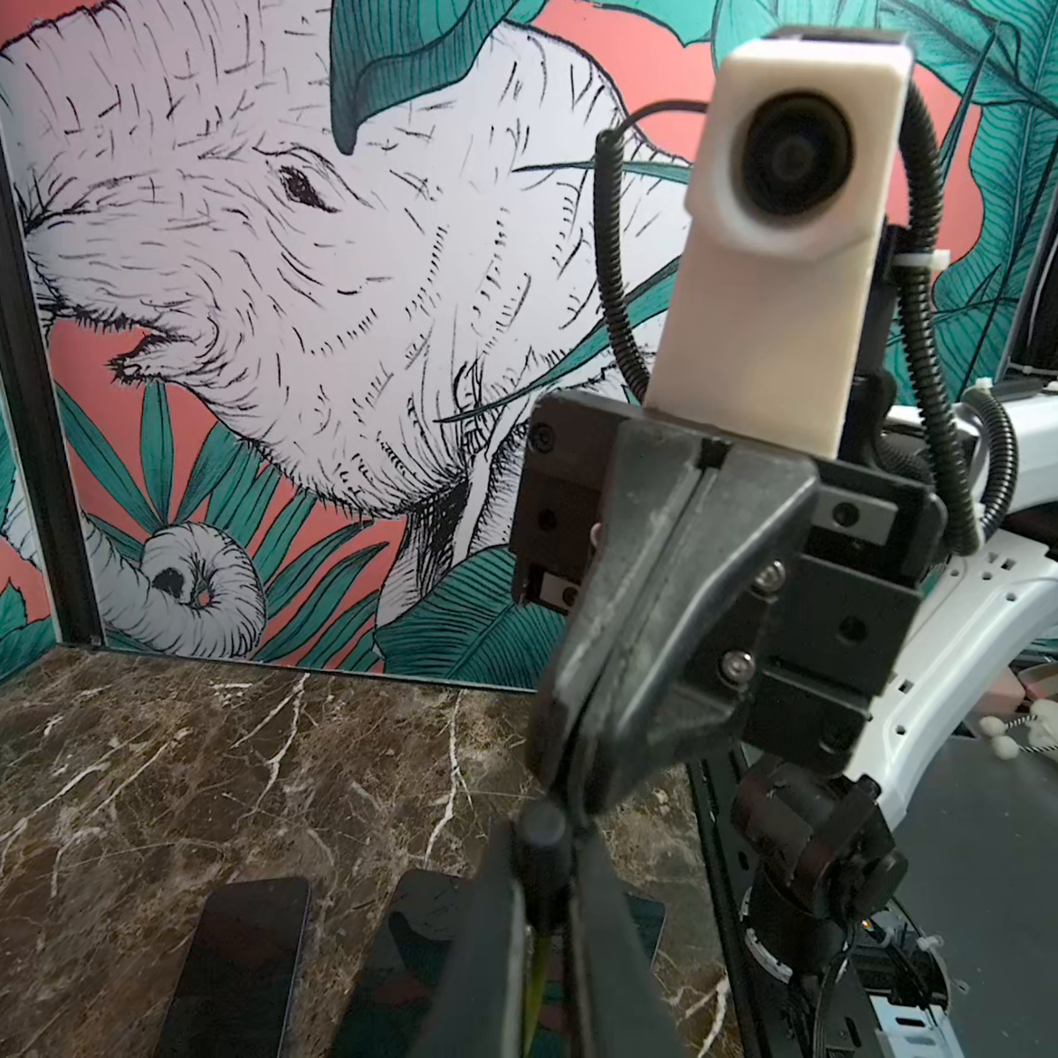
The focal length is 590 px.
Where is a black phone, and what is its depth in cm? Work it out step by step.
Position in the image: (227, 1016)
Endpoints: (185, 959), (294, 981)
Span in the image = sqrt((294 - 185)**2 + (981 - 959)**2) = 111 px
Physical span ~ 7.4 cm
Distance from the camera = focal length * physical span / span in the image = 590 * 7.4 / 111 = 39.3 cm
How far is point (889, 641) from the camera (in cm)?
14.4
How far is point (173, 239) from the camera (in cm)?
60.1
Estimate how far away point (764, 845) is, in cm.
37.2
